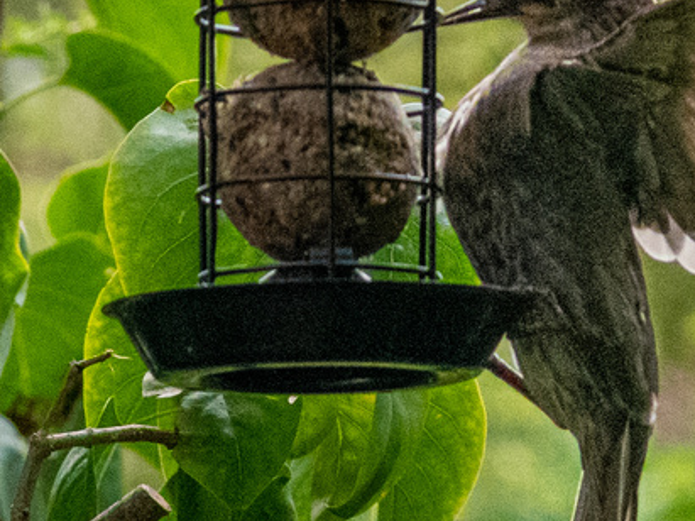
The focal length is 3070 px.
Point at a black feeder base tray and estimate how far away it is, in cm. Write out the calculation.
Pixel: (318, 334)
Edges: (132, 337), (508, 330)
Size in the image = sqrt((508 - 132)^2 + (337 - 330)^2) = 376 px
Real size ≈ 10.4 cm
Depth = focal length * real size / size in the image = 3070 * 10.4 / 376 = 84.9 cm
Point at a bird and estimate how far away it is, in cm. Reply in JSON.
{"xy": [690, 156], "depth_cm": 105.3}
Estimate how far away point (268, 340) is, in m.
0.843
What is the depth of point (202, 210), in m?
0.926
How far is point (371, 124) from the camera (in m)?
0.924
